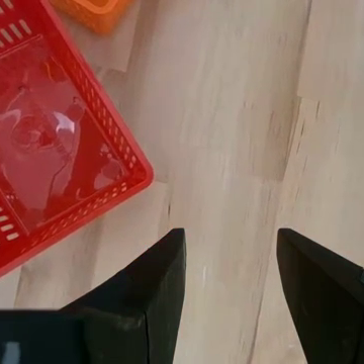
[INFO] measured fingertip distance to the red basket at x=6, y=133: 7.9 in.
